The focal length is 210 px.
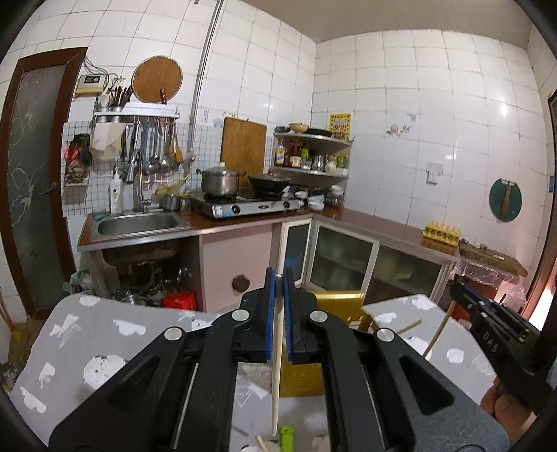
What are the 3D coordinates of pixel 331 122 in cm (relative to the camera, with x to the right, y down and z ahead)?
(55.0, -104.1, 203.6)

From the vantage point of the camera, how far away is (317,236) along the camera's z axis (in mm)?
1650

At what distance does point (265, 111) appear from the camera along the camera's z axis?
5.821 ft

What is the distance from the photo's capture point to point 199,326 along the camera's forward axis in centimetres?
38.8

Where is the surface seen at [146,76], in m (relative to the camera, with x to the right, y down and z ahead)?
(-0.873, -0.959, 0.974)

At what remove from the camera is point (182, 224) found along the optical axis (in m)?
1.03

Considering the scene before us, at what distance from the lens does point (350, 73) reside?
176.2 centimetres

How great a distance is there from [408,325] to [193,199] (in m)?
1.31

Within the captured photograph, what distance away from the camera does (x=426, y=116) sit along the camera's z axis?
1.34 metres

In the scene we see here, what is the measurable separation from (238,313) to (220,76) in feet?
5.92

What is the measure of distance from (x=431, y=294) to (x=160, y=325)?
1.39 metres

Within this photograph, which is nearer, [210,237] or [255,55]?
[210,237]

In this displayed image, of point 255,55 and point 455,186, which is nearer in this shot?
point 455,186

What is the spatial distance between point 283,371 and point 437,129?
1.95 m

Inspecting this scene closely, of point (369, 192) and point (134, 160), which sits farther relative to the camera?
point (369, 192)

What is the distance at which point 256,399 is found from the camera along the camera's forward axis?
0.25 meters

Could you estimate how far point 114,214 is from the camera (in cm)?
104.5

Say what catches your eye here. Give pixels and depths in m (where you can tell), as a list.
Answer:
- stove (243,205): 1.251 m
- sink (137,222): 0.982 m
- wooden chopstick (276,375)
- basket (343,306): 0.308 m
- green-handled utensil (286,436)
